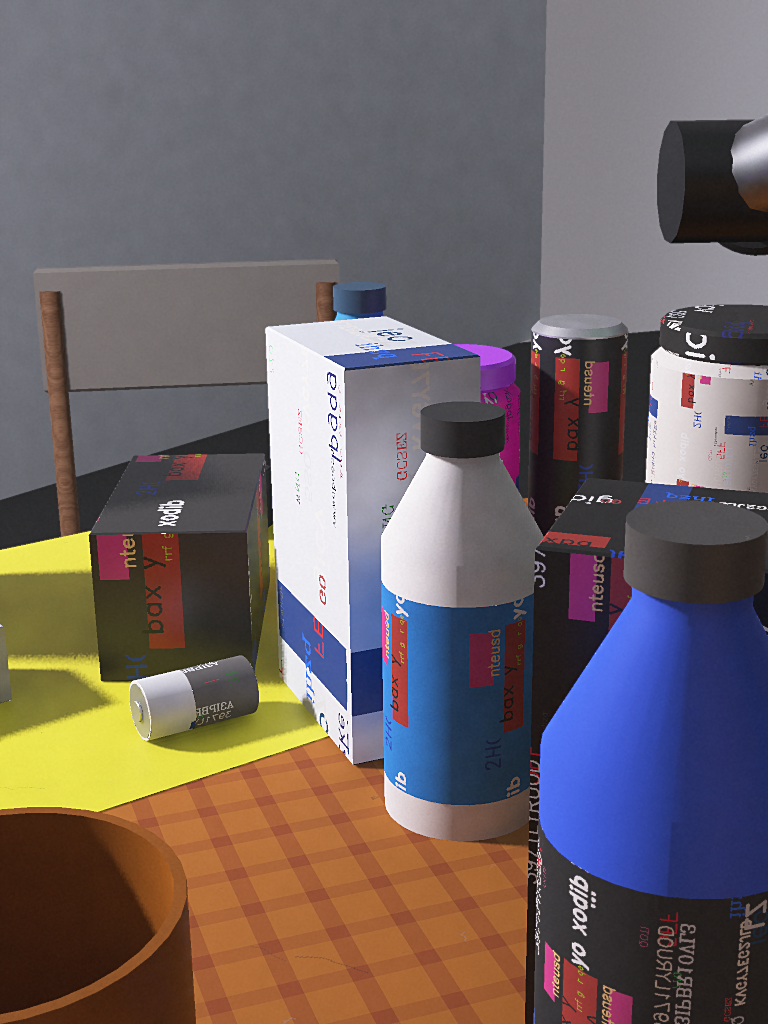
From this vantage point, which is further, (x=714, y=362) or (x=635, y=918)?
(x=714, y=362)

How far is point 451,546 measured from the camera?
48.6 cm

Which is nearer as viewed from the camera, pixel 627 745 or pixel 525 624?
pixel 627 745

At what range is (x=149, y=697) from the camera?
0.58 metres

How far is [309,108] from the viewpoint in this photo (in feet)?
14.55

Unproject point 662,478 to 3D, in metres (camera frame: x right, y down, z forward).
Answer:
(0.134, -0.016, 0.678)

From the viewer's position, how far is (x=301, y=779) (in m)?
0.56

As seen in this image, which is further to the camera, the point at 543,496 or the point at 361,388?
the point at 543,496

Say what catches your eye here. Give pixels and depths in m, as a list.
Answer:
- can (574, 408): 0.764 m

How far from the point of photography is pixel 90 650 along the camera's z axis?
2.254 ft

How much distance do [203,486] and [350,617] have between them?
0.560 feet

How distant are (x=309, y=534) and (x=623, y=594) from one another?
0.25m

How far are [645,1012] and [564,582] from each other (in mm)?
107

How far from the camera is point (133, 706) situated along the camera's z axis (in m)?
0.60

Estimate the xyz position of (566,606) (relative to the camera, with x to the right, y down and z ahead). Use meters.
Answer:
(0.047, 0.024, 0.363)

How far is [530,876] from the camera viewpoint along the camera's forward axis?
0.39 meters

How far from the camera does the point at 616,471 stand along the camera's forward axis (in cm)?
78.5

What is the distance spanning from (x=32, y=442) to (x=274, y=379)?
3.33 metres
